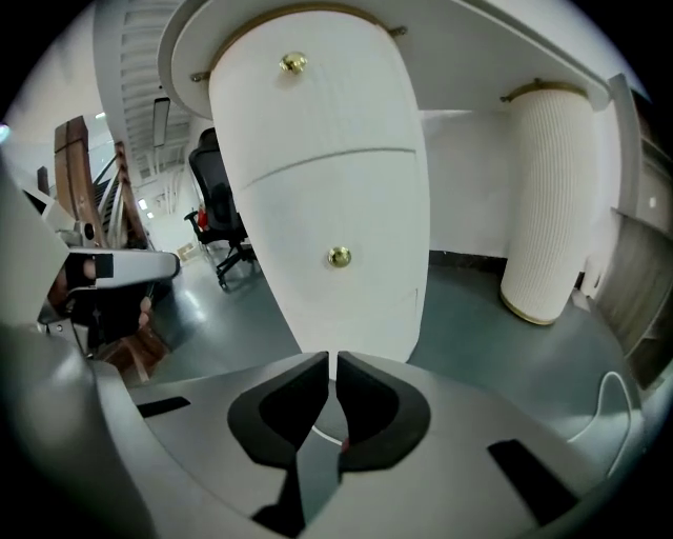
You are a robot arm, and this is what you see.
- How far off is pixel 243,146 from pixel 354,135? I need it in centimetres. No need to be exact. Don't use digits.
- Fourteen centimetres
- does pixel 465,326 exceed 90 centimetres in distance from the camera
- No
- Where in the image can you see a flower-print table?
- Not in view
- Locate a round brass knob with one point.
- 339,256
